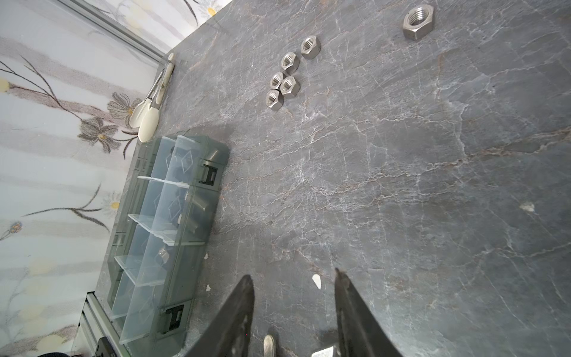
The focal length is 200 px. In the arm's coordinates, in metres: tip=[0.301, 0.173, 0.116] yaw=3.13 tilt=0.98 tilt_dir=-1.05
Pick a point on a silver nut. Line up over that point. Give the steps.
Silver nut: at (290, 61)
Where the gripper would land: (364, 267)
Gap right in the picture ≈ -0.069 m
Gap up in the picture ≈ 0.244 m
Picture right, in the arm's axes = (cos(yaw), sin(yaw)) = (cos(3.13), sin(3.13)) = (-1.000, 0.012)
Picture up, in the arm's axes = (-sin(yaw), cos(yaw)) = (-0.012, -1.000)
Move = gap right × picture right + gap up × picture up = -0.069 × (-1.000, 0.012) + 0.244 × (-0.012, -1.000) = (0.066, -0.245) m
New position = tip + move = (0.301, 0.173) + (0.066, -0.245) = (0.367, -0.072) m
Length of the move = √(0.066² + (-0.245)²) = 0.254 m
Lined up before moving (within 0.02 m)? 0.254 ≥ 0.02, so no
